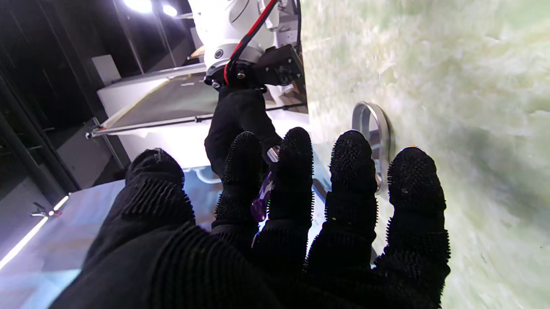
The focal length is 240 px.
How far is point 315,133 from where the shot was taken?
978mm

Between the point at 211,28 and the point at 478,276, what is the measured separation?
1.473ft

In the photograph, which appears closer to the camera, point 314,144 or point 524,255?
point 524,255

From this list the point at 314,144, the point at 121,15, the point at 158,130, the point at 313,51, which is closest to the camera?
the point at 313,51

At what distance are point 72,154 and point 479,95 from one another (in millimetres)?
3334

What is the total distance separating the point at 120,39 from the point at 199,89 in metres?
2.669

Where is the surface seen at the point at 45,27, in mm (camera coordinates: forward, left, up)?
(2642, 2617, 1450)

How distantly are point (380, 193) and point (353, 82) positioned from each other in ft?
0.799

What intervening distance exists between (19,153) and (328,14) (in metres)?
2.740

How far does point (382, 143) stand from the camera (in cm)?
41.6

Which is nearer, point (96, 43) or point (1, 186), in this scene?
point (1, 186)

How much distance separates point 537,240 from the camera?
21.0cm

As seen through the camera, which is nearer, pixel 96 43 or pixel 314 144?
pixel 314 144

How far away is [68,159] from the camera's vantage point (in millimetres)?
2482

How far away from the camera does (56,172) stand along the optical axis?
2235 mm

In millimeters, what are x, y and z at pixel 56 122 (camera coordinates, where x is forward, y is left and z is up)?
(2984, 2788, 407)

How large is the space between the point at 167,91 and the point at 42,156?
4.450 ft

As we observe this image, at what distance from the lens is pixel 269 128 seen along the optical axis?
210 mm

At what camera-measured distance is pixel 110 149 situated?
313.8 centimetres

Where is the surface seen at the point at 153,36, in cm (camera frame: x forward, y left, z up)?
(419.0, 213.6, 211.1)

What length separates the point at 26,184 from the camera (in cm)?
198.3

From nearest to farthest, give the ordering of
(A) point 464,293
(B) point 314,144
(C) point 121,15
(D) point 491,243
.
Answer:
(D) point 491,243 → (A) point 464,293 → (B) point 314,144 → (C) point 121,15

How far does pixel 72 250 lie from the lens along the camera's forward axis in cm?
82.4
